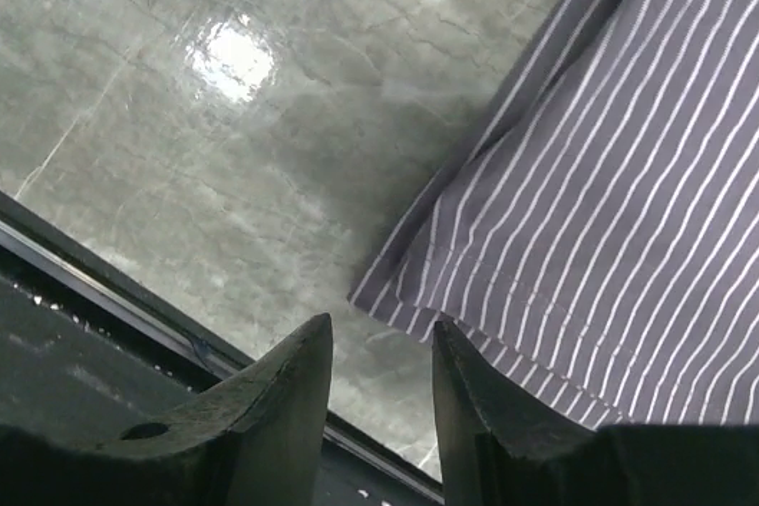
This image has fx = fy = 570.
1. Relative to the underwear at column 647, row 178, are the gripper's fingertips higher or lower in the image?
Lower.
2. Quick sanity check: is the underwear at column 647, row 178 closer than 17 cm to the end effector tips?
Yes.
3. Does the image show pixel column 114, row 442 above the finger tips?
No.
